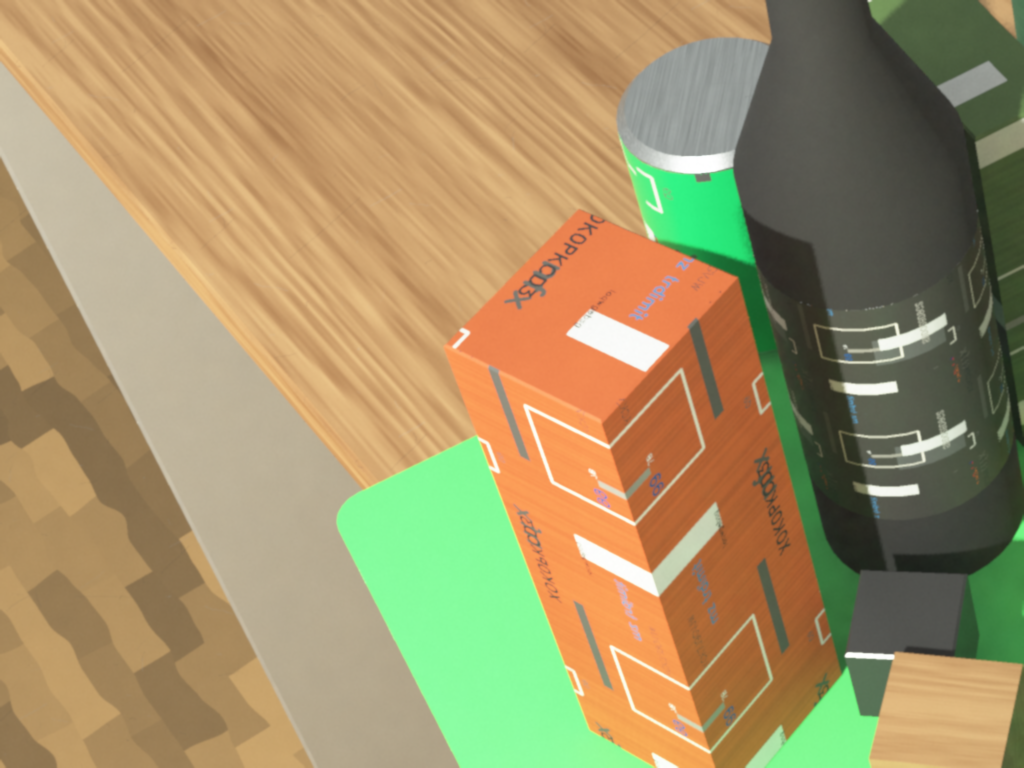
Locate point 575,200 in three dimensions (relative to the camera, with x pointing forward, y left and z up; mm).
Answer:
(1208, -27, 79)

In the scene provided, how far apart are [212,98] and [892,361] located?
0.480 m

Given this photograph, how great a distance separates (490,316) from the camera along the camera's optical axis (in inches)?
34.24

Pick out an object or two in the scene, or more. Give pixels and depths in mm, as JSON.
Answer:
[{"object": "box", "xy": [650, 496], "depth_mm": 865}]

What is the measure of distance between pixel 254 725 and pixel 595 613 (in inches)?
52.30

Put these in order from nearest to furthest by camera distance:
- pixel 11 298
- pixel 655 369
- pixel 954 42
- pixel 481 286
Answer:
pixel 655 369 < pixel 954 42 < pixel 481 286 < pixel 11 298

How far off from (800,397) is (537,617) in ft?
0.488

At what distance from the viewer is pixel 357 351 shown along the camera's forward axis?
46.39 inches

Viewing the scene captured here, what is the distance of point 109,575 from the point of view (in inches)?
93.45

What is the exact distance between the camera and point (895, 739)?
93.0cm

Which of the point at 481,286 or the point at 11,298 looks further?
the point at 11,298

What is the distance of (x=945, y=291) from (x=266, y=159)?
44.1 centimetres

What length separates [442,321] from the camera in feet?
3.865

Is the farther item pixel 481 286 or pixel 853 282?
pixel 481 286

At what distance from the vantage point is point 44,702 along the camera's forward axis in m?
2.297

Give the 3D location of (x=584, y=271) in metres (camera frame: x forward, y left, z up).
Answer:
(0.873, -0.023, 0.035)

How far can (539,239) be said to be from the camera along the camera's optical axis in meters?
1.197

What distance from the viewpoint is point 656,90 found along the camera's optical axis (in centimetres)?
107.2
